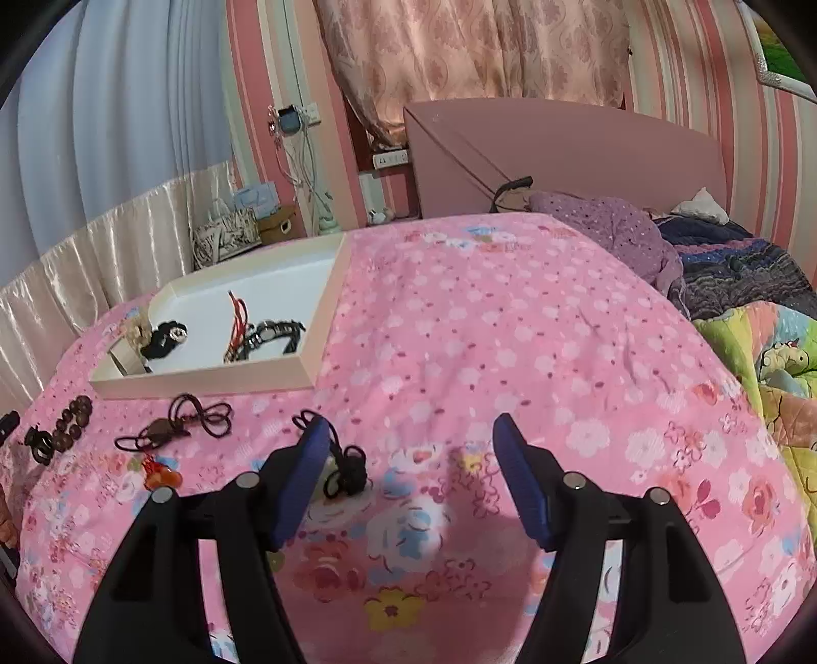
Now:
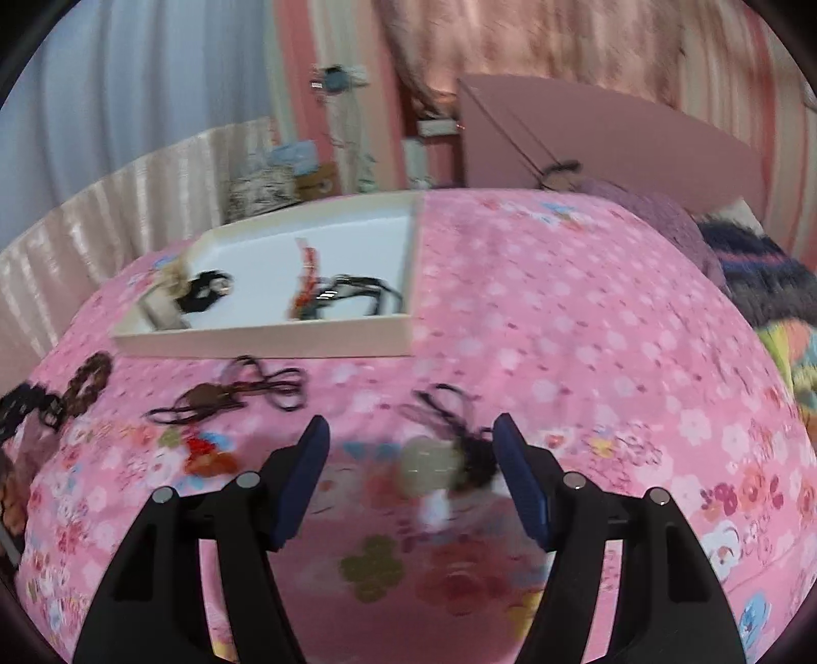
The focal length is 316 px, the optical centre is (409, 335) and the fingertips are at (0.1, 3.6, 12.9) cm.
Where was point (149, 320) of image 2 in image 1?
[120, 366]
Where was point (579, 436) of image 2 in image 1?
[447, 452]
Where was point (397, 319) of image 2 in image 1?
[297, 358]
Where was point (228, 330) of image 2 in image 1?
[178, 373]
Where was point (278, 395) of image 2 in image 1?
[211, 425]
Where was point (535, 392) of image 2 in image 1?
[412, 413]
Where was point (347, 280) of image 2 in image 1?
[269, 325]
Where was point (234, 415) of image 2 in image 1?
[181, 442]
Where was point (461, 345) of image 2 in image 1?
[354, 375]
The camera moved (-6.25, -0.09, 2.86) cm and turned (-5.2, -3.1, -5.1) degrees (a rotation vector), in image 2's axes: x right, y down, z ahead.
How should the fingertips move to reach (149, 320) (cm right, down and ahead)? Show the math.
In image 1: (120, 366)
Lens distortion: too large to triangulate
Depth by eye: about 21.5 cm
Right of the camera: about -23.7 cm
Down from the camera: about -1.3 cm
From the fingertips = (right, down, depth) - fingertips = (-23.7, -1.3, 21.5) - (0.1, 3.6, 12.9) = (-23.8, -4.9, 8.6) cm
Between the fingers? no
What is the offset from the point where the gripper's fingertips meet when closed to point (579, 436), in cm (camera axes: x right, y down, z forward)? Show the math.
In image 1: (447, 452)
Lens distortion: too large to triangulate
Depth by eye: about 13.7 cm
Right of the camera: about 8.6 cm
Down from the camera: about 5.2 cm
From the fingertips = (right, down, depth) - fingertips = (8.6, 5.2, 13.7) - (0.1, 3.6, 12.9) = (8.5, 1.6, 0.8) cm
Between the fingers? no
